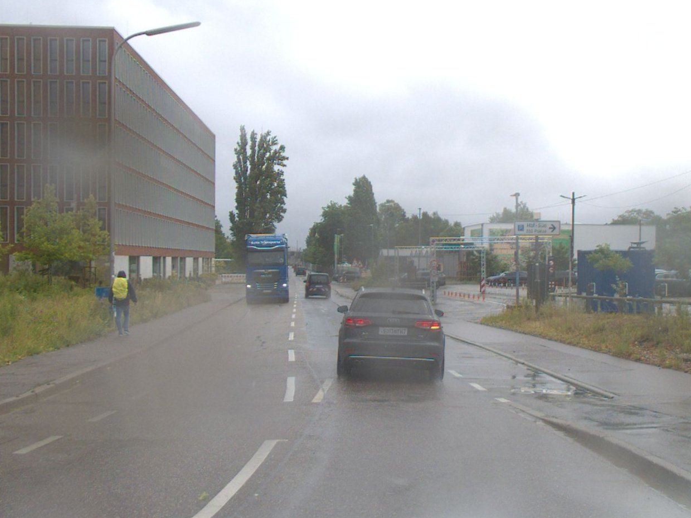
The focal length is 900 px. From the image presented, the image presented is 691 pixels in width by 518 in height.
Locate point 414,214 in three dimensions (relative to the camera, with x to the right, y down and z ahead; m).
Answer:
(2.37, -1.45, 30.81)

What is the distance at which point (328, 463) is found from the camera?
7.42 metres

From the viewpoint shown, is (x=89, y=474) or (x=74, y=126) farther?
(x=74, y=126)

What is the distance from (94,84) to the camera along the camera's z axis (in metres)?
77.5

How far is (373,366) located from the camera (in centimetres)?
1375

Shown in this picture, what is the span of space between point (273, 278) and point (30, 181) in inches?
1301

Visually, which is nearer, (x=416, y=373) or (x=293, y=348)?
(x=416, y=373)

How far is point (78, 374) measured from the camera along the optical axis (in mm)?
15044

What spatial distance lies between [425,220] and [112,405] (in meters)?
20.5

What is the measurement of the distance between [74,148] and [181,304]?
37.4 metres

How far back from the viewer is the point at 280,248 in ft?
177

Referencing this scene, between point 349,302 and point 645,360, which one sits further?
point 645,360

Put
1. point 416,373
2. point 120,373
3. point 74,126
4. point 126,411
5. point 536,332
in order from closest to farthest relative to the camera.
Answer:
point 126,411, point 416,373, point 120,373, point 536,332, point 74,126

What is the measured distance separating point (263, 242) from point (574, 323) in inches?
1256

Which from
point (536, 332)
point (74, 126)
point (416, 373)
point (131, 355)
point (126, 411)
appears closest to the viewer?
point (126, 411)

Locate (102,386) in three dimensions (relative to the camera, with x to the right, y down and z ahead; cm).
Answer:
(-366, 184, 1375)

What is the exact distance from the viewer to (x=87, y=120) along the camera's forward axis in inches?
3048

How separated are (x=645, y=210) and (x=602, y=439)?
74.4 ft

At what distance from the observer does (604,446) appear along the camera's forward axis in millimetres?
8390

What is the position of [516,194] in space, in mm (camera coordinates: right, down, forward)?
(6626, -2367, 34518)

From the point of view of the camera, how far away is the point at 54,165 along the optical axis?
7731 cm

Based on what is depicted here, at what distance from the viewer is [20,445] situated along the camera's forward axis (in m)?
8.46

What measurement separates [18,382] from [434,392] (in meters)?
6.10
